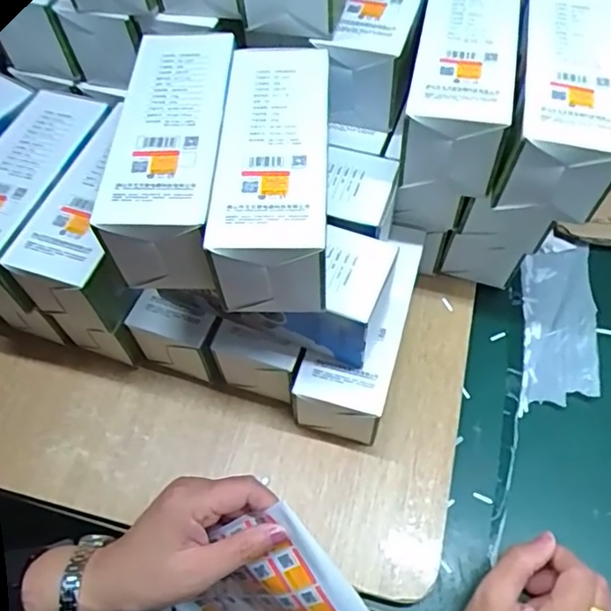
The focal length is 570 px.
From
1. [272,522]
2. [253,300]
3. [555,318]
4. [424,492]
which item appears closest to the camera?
[253,300]

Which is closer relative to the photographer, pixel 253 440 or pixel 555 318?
pixel 253 440

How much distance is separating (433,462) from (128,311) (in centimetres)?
27.5

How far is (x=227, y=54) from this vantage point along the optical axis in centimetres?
40.6

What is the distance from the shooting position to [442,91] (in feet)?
1.257

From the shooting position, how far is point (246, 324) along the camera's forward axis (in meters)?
0.449

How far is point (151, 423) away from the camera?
1.608ft

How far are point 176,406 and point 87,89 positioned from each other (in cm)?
28.6

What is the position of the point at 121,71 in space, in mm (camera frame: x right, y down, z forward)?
(-151, -192, 468)

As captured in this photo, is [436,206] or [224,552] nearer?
[224,552]

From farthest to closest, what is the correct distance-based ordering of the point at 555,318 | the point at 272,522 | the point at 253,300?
the point at 555,318, the point at 272,522, the point at 253,300

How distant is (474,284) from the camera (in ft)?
1.825

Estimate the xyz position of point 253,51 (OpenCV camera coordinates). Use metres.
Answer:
(-0.037, -0.179, 0.401)

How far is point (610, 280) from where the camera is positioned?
0.565 m

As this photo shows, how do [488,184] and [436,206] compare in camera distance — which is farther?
[436,206]

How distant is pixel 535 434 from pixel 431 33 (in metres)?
0.336

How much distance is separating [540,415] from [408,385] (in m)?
0.117

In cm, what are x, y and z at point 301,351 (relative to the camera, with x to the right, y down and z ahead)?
(-0.3, 3.6, 44.2)

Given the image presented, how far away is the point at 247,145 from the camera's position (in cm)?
35.5

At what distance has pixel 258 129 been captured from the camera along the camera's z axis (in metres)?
0.363

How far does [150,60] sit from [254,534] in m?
0.336

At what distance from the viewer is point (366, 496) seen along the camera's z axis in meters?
0.451

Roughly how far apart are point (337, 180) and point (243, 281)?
0.142 m
